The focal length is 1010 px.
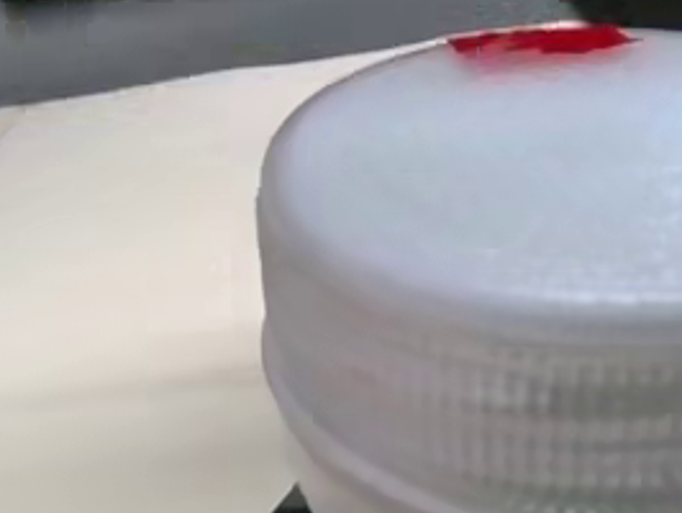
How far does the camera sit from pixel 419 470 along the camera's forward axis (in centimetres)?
5.1

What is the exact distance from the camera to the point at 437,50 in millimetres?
68

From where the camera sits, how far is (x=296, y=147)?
0.061 meters

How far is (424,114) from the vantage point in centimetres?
6.1

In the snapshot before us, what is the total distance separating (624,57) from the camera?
6.5 centimetres

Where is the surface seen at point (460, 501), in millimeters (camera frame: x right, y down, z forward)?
(6, 12, 50)

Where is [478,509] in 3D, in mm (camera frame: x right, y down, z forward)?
(7, 13, 50)

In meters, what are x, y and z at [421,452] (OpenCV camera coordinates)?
(0.004, 0.010, 0.051)

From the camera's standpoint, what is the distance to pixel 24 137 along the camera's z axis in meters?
0.642

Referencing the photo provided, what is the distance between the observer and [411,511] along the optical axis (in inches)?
2.06

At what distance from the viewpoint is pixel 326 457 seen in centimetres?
5.6

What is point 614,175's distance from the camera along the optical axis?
0.055 metres
